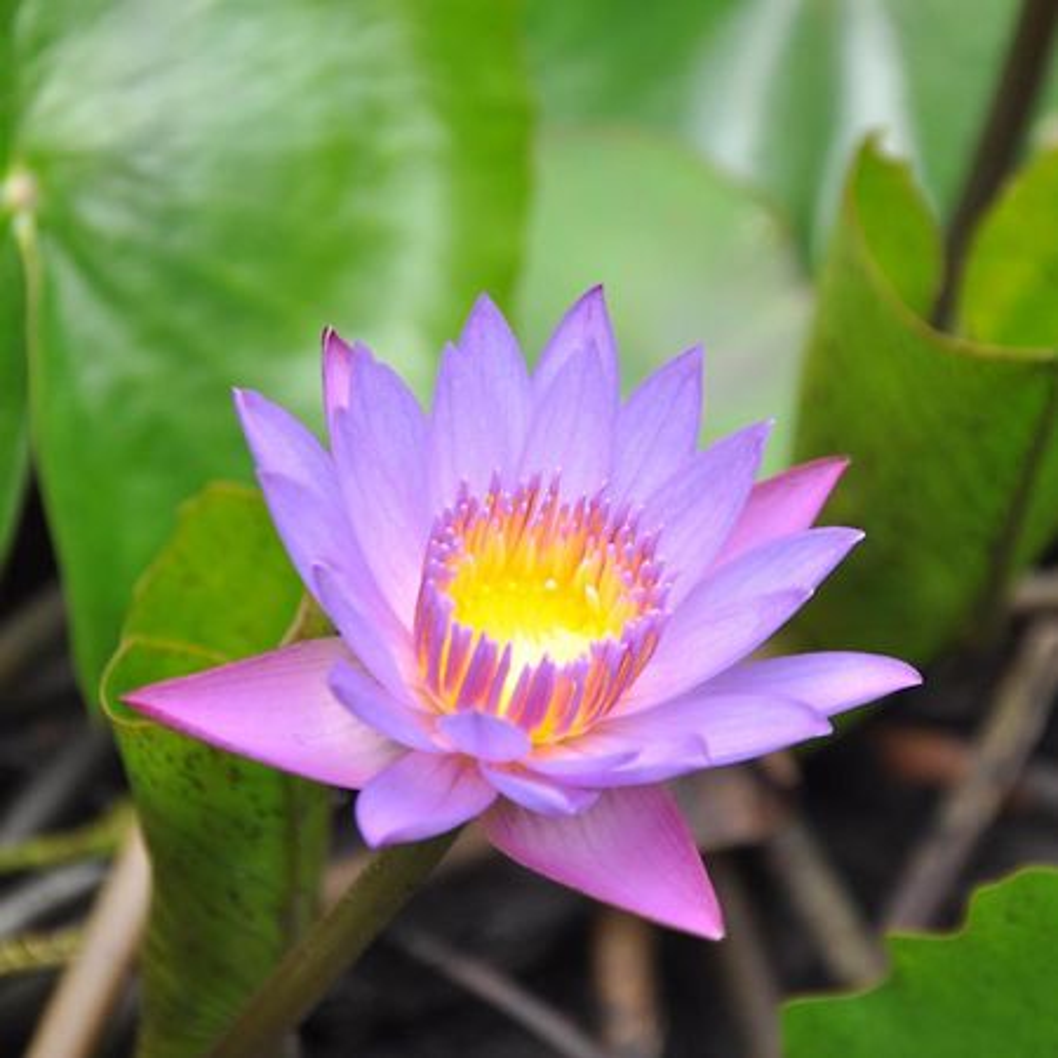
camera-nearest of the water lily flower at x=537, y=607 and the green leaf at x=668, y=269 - the water lily flower
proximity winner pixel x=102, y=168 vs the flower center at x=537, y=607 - the flower center at x=537, y=607
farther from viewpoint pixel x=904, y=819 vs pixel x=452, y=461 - pixel x=904, y=819
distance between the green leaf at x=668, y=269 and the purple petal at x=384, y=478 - 29.5 centimetres
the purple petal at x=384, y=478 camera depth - 42.0 centimetres
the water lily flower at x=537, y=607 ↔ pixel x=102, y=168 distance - 20.4 centimetres
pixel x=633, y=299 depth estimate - 69.4 centimetres
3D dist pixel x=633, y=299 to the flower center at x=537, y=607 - 26.9 centimetres
